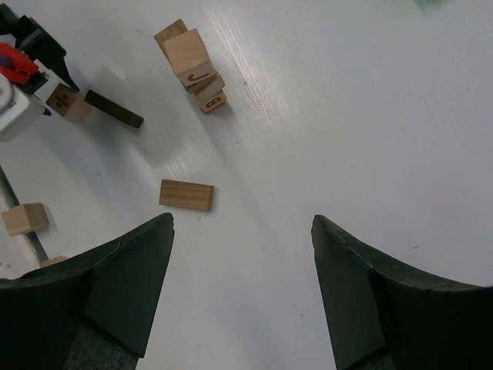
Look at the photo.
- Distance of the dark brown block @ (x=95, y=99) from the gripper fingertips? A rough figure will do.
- 28 cm
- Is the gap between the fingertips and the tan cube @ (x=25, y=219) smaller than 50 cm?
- yes
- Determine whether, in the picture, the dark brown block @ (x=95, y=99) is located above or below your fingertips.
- above
